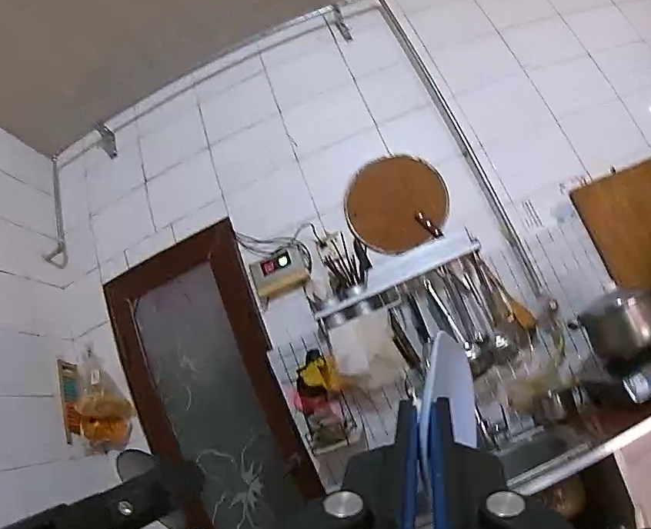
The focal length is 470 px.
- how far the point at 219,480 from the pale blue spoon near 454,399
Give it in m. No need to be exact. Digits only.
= 1.7
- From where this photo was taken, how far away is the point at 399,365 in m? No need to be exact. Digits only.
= 1.5
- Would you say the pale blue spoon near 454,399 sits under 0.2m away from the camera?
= yes
